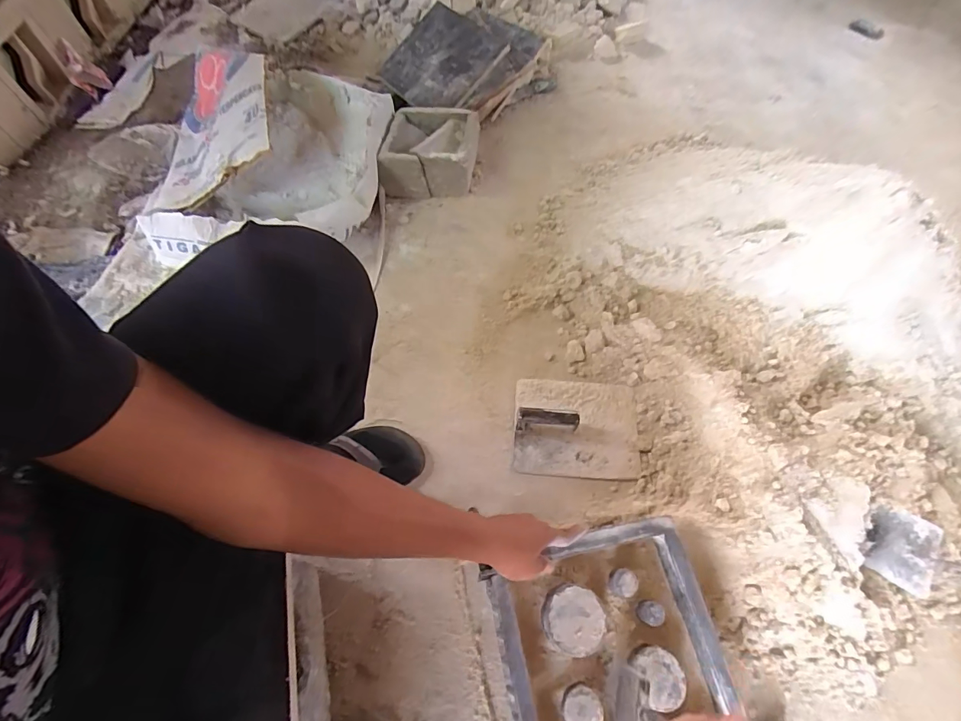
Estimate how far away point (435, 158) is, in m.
0.972
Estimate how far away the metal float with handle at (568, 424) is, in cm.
72.7
